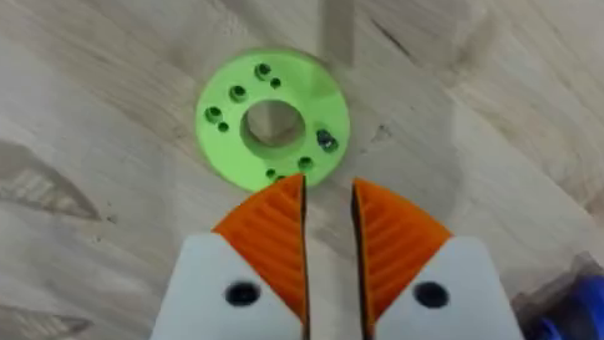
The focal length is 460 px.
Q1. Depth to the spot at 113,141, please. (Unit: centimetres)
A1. 29.0 cm

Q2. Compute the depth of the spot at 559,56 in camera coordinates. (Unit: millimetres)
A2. 261 mm

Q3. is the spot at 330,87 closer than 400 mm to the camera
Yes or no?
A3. yes

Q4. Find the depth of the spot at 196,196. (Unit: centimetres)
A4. 30.7 cm

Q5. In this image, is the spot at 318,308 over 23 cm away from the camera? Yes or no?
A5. yes

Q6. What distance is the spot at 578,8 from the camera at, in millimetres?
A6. 248 mm

